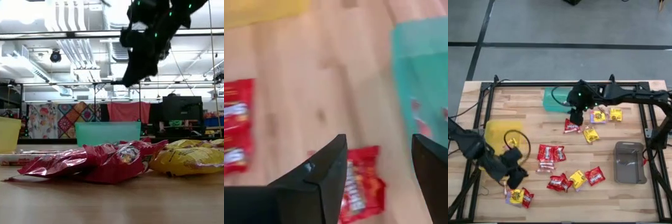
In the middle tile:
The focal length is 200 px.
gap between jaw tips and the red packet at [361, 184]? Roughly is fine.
Something like 14 cm.
